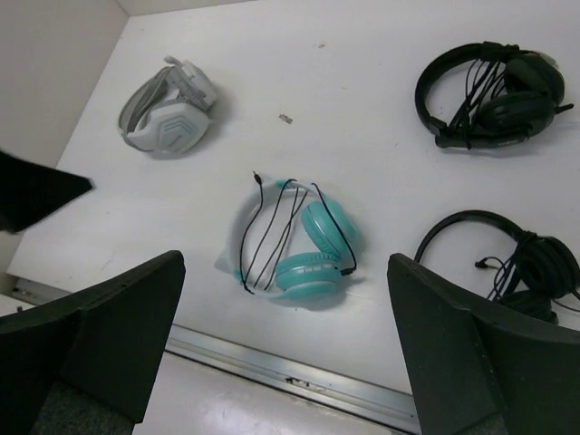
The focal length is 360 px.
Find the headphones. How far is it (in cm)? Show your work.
Location: (178, 121)
Endpoints: (138, 149), (204, 73)
Size in pixels = sqrt((204 - 138)^2 + (149 - 73)^2) = 101 px
True size ≈ 18.7 cm
Depth = focal length * true size / size in pixels = 360 * 18.7 / 101 = 66.7 cm
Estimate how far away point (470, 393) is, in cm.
7.8
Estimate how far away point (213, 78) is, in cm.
73.6
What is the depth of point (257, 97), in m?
0.68
